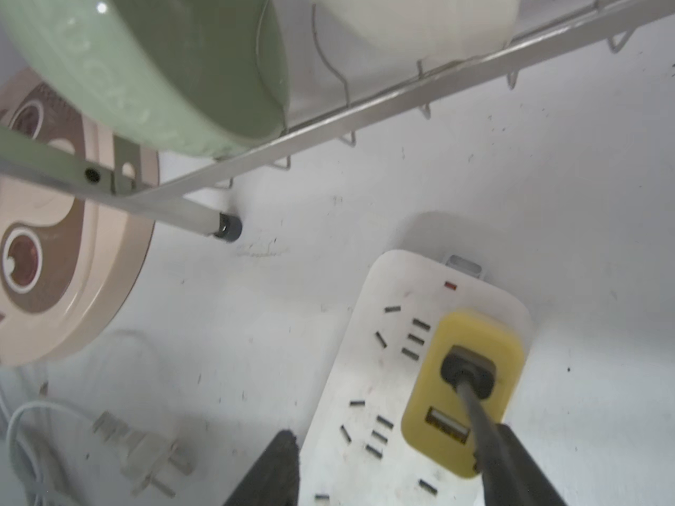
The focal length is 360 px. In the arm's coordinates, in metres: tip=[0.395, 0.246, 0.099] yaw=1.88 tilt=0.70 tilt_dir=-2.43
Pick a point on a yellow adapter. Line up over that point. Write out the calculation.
Yellow adapter: at (462, 330)
Where the gripper would land: (405, 384)
Offset right in the picture ≈ 0.024 m
Offset up in the picture ≈ 0.024 m
Picture right, in the arm's axes = (cos(yaw), sin(yaw)) = (cos(1.88), sin(1.88)) = (-0.304, 0.953)
Picture up, in the arm's axes = (-sin(yaw), cos(yaw)) = (-0.953, -0.304)
Move = offset right × picture right + offset up × picture up = 0.024 × (-0.304, 0.953) + 0.024 × (-0.953, -0.304) = (-0.030, 0.016) m
New position = tip + move = (0.395, 0.246) + (-0.030, 0.016) = (0.365, 0.262) m
Length of the move = √((-0.030)² + 0.016²) = 0.034 m
Lined up already (within 0.02 m)? 0.034 ≥ 0.02, so no
